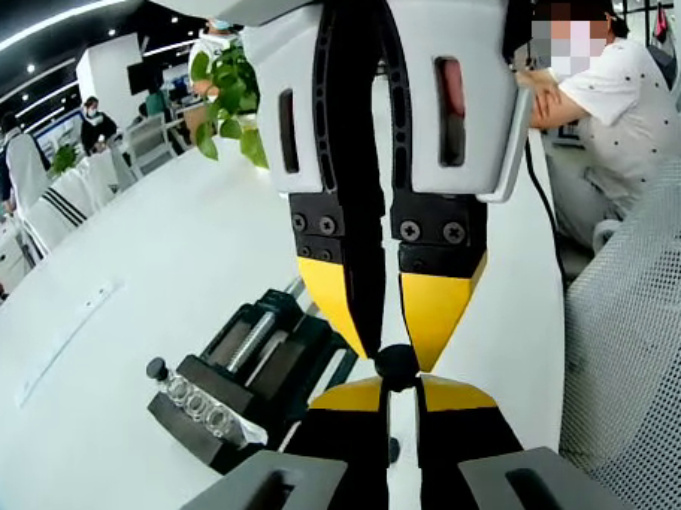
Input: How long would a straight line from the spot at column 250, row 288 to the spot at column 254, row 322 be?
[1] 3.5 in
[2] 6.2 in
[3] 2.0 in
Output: 1
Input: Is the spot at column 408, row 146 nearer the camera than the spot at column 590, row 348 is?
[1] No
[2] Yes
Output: 2
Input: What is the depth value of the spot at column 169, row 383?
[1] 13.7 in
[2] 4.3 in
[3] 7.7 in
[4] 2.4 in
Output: 3
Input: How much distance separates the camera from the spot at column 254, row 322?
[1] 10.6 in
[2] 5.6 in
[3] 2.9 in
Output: 1
